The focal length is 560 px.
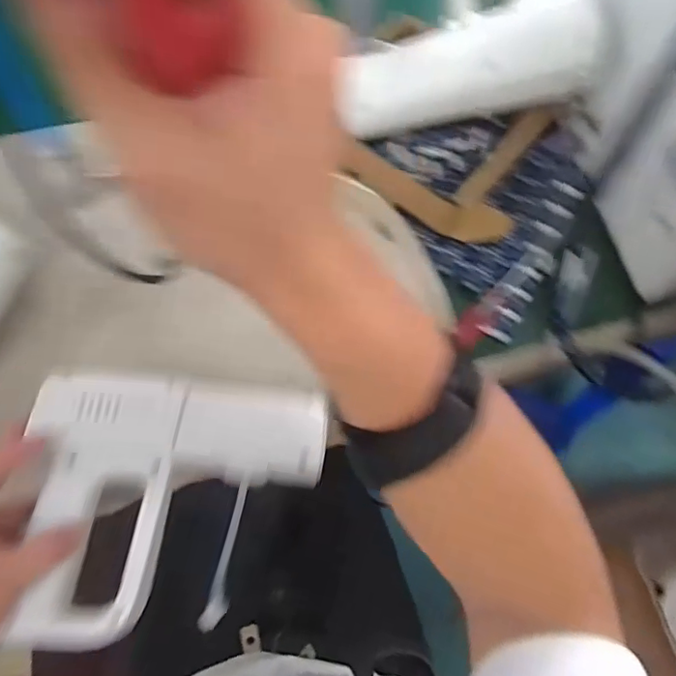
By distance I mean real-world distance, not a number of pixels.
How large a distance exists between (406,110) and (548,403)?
0.83 m

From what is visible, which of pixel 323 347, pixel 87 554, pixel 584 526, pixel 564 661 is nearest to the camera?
pixel 323 347

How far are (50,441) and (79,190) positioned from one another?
25.9cm

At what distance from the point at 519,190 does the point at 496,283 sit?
10.1cm

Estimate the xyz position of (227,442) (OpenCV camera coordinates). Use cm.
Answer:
(-8.3, 7.9, 42.2)

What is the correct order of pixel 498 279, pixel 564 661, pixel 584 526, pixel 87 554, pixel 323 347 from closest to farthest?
pixel 323 347 → pixel 564 661 → pixel 584 526 → pixel 87 554 → pixel 498 279

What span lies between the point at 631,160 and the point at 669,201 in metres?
0.05

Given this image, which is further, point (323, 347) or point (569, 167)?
point (569, 167)

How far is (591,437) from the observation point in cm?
109.8

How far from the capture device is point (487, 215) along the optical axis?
50.2 centimetres

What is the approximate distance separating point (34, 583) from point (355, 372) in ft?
0.94

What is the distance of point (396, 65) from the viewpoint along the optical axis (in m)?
0.45

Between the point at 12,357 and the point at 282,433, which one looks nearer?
the point at 282,433

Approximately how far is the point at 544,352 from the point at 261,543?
0.35 meters

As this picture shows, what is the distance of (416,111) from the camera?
0.47 metres

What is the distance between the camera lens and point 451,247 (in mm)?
530

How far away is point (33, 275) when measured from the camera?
1.610 feet

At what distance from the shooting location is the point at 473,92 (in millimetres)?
460

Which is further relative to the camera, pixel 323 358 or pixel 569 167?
pixel 569 167

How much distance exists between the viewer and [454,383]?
229 millimetres

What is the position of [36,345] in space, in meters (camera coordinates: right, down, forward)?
(-0.275, 0.008, 0.511)

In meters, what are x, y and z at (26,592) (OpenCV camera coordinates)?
(-0.202, 0.165, 0.355)

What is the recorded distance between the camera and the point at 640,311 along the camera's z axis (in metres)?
0.53
